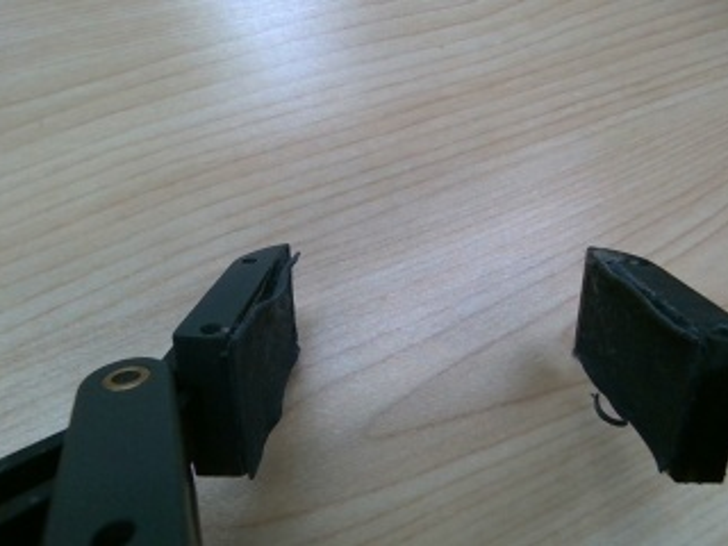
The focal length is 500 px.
(1) Which of these two is further from the camera: point (392, 105), point (296, 478)?
[A] point (296, 478)
[B] point (392, 105)
Solution: B
(2) What is the true 3D distance from point (392, 105) to point (588, 153)?
[A] 2.9 cm
[B] 1.4 cm
[C] 5.9 cm
Solution: C
(3) Which is nearer in depth, point (69, 353) or point (588, 153)?
[A] point (588, 153)
[B] point (69, 353)
Solution: B
(4) Estimate how far from the lens point (321, 194) is.
[A] 22.9 cm
[B] 13.0 cm
Solution: B
